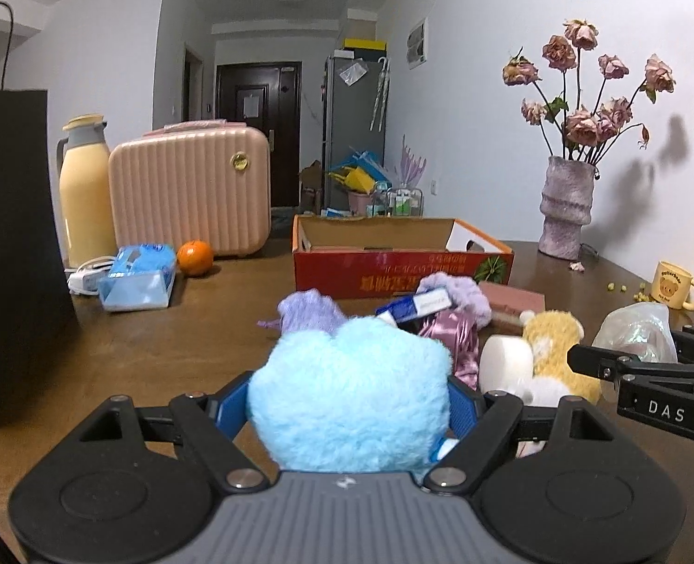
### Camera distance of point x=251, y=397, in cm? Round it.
~12 cm.

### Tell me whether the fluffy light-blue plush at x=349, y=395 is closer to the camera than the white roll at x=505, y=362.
Yes.

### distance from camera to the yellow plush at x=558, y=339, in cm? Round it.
~25 cm.

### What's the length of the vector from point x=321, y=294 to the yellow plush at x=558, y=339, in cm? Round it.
~31 cm.

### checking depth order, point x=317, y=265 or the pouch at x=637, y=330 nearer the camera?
The pouch at x=637, y=330.

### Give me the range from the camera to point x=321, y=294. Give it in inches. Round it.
~19 in.

